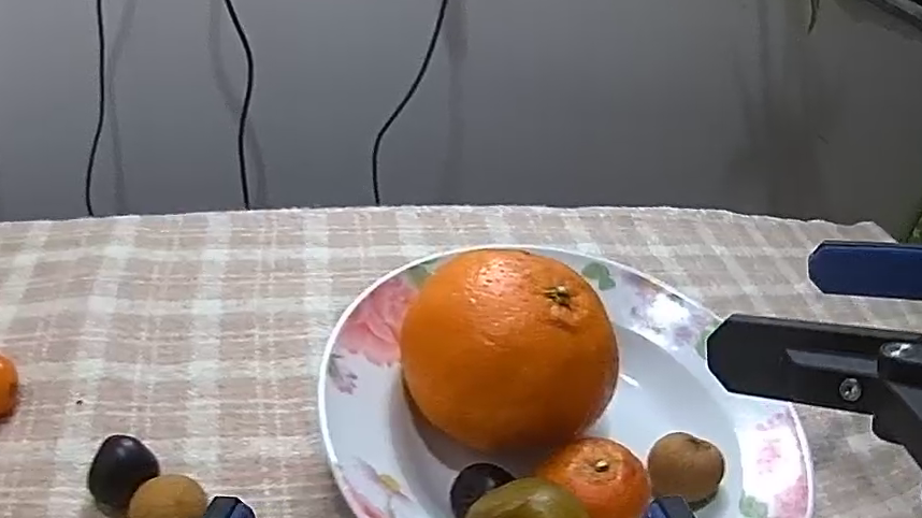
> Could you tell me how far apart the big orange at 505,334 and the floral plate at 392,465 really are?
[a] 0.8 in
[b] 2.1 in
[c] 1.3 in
[b] 2.1 in
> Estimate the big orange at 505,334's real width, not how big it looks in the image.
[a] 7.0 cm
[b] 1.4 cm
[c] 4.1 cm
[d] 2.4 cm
[a] 7.0 cm
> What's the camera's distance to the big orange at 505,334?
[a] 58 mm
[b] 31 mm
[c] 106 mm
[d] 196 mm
[d] 196 mm
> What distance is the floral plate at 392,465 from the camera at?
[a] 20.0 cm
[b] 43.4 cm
[a] 20.0 cm
